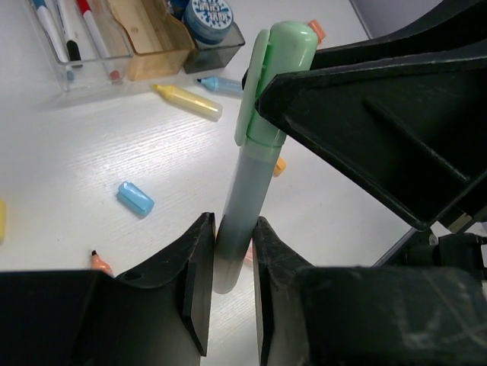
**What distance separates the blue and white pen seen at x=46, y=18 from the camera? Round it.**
35 centimetres from the camera.

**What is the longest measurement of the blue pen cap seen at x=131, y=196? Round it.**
It's about 5 centimetres long.

